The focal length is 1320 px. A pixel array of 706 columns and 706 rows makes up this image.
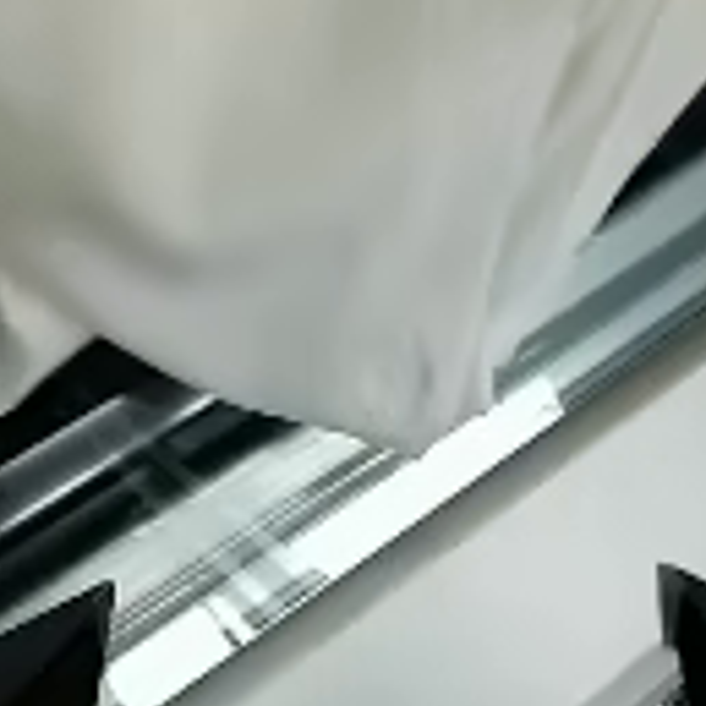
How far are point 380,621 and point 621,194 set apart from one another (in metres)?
0.108

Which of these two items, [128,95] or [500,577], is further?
[500,577]

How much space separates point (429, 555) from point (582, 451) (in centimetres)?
4.5

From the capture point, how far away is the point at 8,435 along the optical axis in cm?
24.2

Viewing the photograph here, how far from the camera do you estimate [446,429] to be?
270 mm

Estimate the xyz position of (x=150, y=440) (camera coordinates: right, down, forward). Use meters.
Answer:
(-0.039, 0.017, 0.253)

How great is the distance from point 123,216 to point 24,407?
0.159 ft

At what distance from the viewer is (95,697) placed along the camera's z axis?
148 millimetres

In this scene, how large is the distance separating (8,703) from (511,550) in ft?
0.617

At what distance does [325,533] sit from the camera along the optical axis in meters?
0.270

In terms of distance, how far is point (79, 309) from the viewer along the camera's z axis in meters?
0.228

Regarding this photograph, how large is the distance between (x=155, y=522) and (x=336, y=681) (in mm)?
129

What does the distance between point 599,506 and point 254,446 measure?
0.089m

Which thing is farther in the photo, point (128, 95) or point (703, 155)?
point (703, 155)

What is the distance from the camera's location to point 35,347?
23.5 centimetres

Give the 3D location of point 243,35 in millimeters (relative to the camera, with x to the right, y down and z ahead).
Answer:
(-18, -51, 216)

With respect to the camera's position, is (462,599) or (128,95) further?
(462,599)

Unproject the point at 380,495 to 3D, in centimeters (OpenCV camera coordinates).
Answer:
(0.6, 3.0, 27.6)

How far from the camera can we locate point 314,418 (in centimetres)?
25.1

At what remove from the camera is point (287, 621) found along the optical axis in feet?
0.888

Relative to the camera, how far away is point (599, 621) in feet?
1.015
